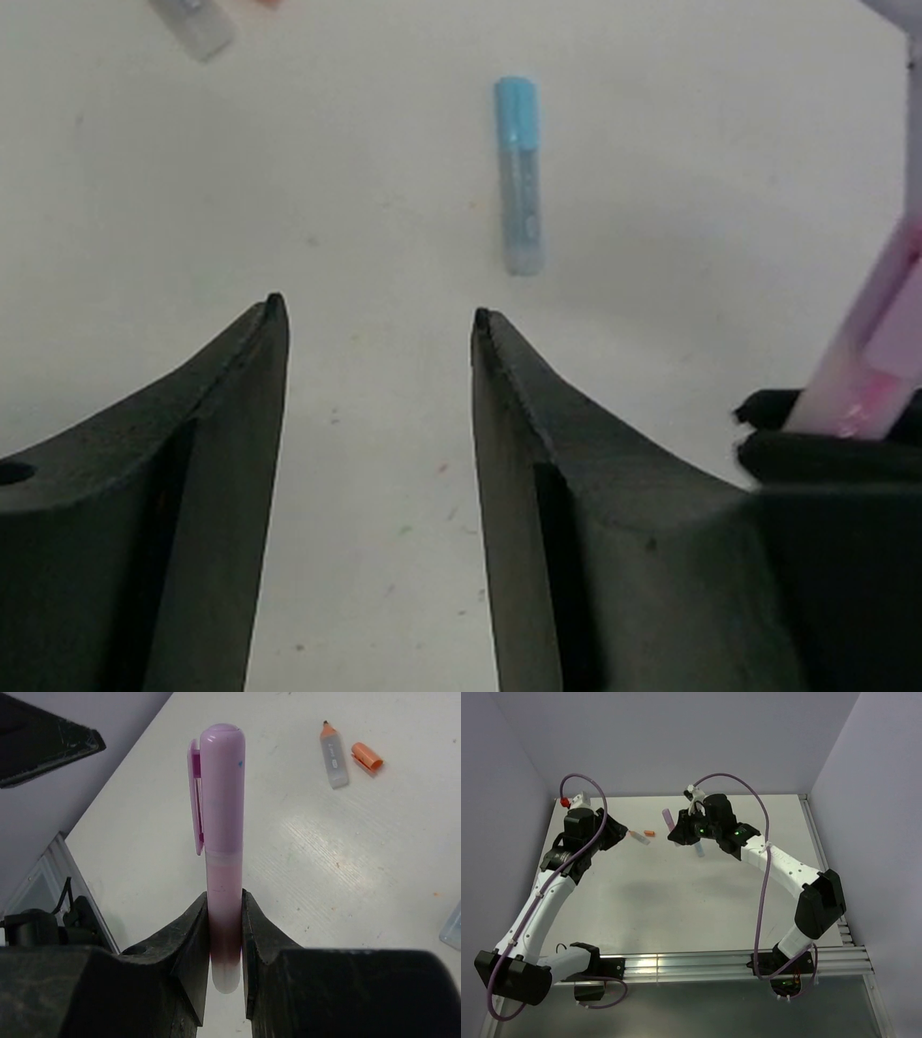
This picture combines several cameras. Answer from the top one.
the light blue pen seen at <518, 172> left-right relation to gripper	Right
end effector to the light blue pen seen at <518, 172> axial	10.3 in
